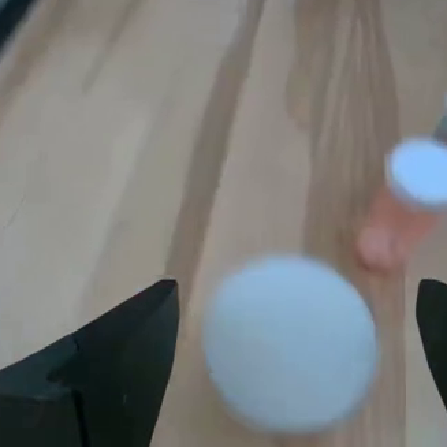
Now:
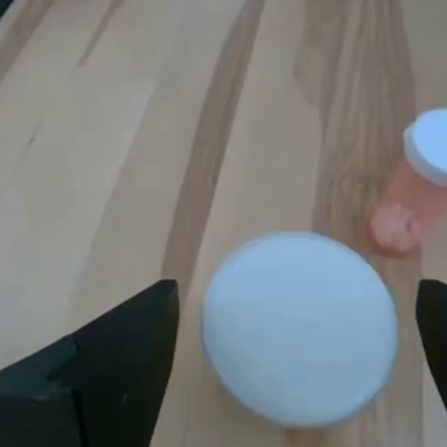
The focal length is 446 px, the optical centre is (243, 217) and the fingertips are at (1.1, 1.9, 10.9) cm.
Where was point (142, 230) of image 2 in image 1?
[145, 243]
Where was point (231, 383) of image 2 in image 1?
[229, 391]
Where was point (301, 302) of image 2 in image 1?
[290, 320]
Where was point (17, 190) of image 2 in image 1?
[29, 205]
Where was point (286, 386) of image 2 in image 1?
[277, 395]
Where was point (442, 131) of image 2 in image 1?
[418, 162]
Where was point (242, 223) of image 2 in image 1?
[239, 241]
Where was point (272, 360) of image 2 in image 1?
[265, 371]
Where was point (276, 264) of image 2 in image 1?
[269, 285]
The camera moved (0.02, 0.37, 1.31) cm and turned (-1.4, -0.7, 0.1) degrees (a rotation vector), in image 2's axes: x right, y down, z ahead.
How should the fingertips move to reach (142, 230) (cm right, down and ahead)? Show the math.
Same point in image 1: (145, 243)
Lens distortion: small
With the camera's turn undone = (145, 243) rotated by (1.4, 0.7, -0.1) degrees = (151, 232)
Shift in x = 151 - 142 = 9 px, too small to triangulate
Depth by eye ≈ 18.3 cm
Right of the camera = (x - centre x) · depth / focal length = (142 - 243) · 18.3 / 446 = -4.1 cm
Down from the camera = (y - centre y) · depth / focal length = (230 - 217) · 18.3 / 446 = 0.5 cm
From the fingertips = (right, down, depth) - fingertips = (-4.1, 0.5, 18.3) - (1.1, 1.9, 10.9) = (-5.2, -1.4, 7.4) cm
Would the fingertips close on that exact spot? no
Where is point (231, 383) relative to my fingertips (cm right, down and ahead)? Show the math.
Same point in image 1: (229, 391)
Lens distortion: small
With the camera's turn undone = (229, 391) rotated by (1.4, 0.7, -0.1) degrees = (235, 379)
Shift in x = 235 - 231 = 4 px, too small to triangulate
Depth by eye ≈ 9.3 cm
Right of the camera = (x - centre x) · depth / focal length = (231 - 243) · 9.3 / 446 = -0.3 cm
Down from the camera = (y - centre y) · depth / focal length = (383 - 217) · 9.3 / 446 = 3.5 cm
From the fingertips = (right, down, depth) - fingertips = (-0.3, 3.5, 9.3) - (1.1, 1.9, 10.9) = (-1.4, 1.6, -1.6) cm
Would the fingertips close on that exact spot? yes
